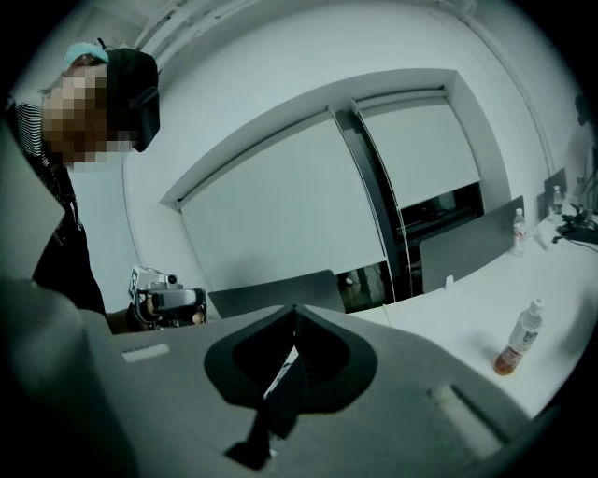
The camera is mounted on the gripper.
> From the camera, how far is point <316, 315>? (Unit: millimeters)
Roughly 84 mm.
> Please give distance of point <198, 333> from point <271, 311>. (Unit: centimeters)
Approximately 4.7 cm.
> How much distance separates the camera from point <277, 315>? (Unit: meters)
0.083 m from the camera.
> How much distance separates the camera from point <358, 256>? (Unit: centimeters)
I'd estimate 59.1 cm.
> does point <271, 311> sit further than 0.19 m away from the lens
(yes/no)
no
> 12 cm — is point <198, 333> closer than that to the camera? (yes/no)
yes
